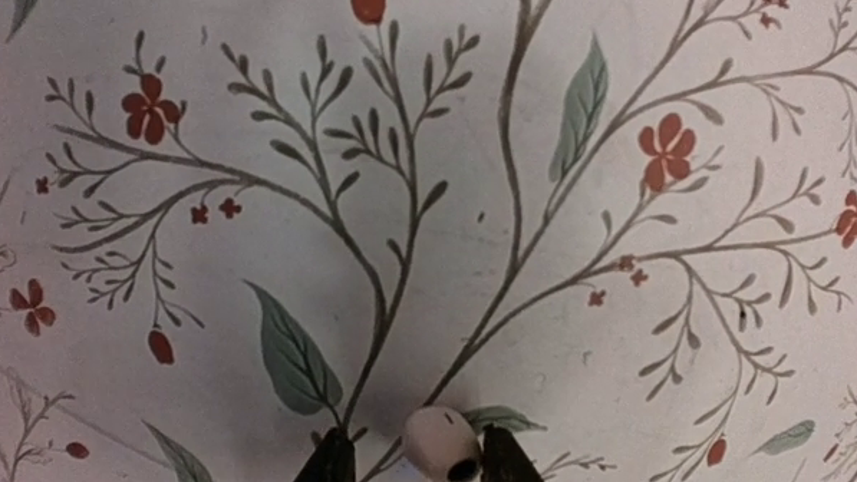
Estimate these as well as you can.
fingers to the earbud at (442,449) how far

It measures 0.8 centimetres.

